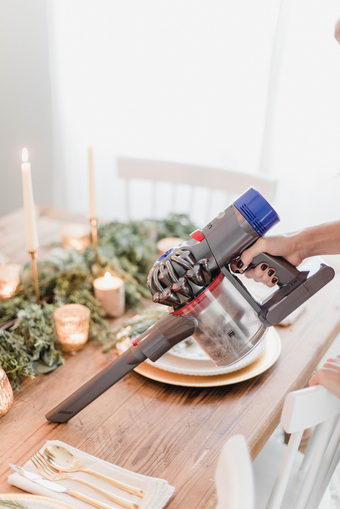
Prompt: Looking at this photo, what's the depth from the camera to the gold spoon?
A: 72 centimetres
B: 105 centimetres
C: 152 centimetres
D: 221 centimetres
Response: B

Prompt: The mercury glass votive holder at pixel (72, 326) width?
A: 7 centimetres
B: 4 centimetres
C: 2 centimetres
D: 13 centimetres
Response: A

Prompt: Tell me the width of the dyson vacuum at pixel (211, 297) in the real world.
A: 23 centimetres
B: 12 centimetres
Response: A

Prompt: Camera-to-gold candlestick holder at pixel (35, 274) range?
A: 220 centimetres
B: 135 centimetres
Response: B

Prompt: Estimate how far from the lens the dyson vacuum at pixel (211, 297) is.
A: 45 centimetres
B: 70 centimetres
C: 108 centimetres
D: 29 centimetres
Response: C

